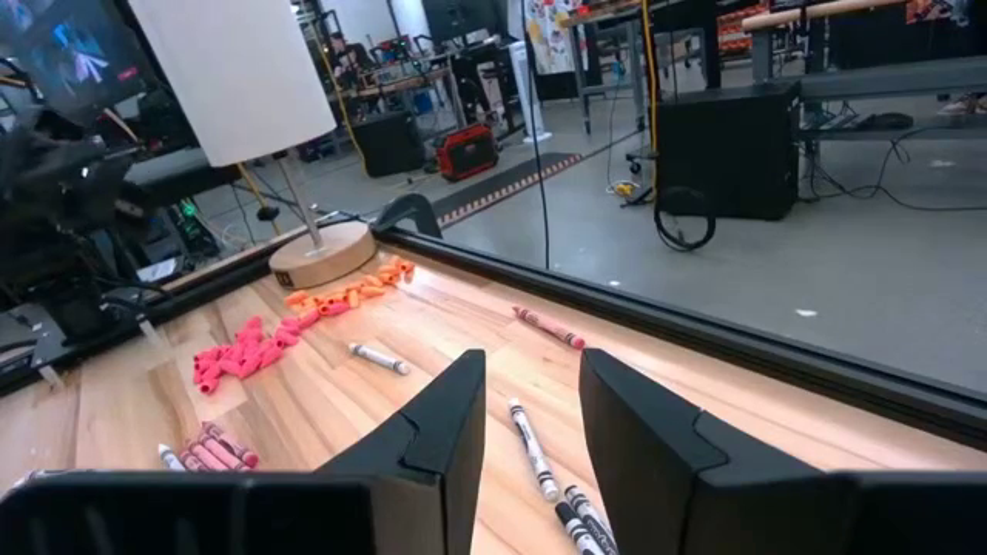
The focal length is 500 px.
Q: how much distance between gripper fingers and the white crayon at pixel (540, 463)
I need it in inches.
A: I estimate 7.9 in.
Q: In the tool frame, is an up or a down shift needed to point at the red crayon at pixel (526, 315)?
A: The gripper should go down.
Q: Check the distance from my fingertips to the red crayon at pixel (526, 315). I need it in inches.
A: Around 13.1 in, I'd say.
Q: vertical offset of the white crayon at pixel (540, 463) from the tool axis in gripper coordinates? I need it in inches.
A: Move the gripper 5.7 in down.
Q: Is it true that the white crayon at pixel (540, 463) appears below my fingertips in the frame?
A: Yes.
